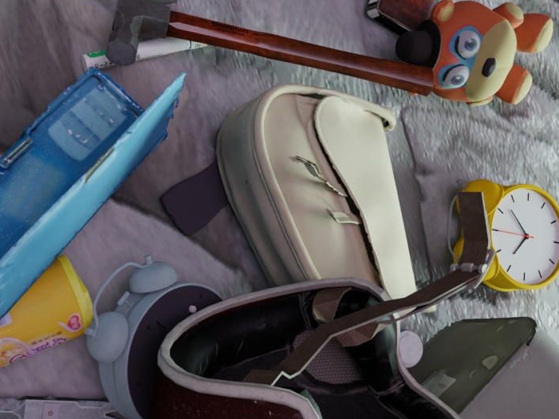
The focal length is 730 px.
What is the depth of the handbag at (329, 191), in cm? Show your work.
Edge pixels: (292, 84), (292, 283)
Physical size ≈ 17.9 cm
Apparent size = 283 - 84 = 199 px
Depth = focal length · physical size / apparent size = 730 · 17.9 / 199 = 65.7 cm
